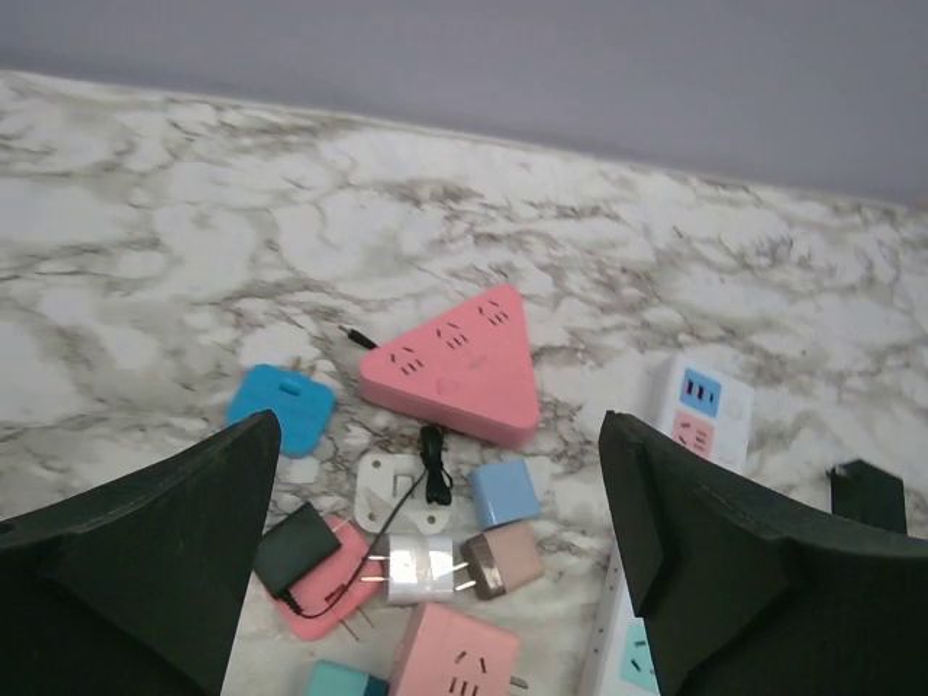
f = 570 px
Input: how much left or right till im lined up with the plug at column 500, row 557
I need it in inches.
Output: right: 1.1 in
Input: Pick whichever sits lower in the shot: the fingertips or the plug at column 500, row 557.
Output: the plug at column 500, row 557
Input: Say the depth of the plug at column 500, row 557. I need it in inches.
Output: approx. 14.9 in
